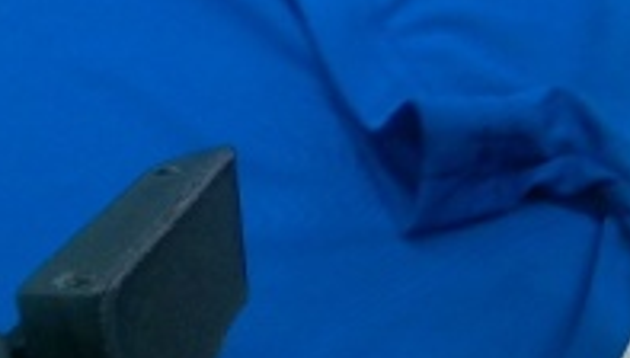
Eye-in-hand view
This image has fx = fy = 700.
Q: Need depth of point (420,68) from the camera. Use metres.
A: 0.172 metres.
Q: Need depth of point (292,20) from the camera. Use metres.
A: 0.186 metres.
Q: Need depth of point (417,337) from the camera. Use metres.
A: 0.141 metres.
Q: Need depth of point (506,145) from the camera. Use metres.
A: 0.144 metres.
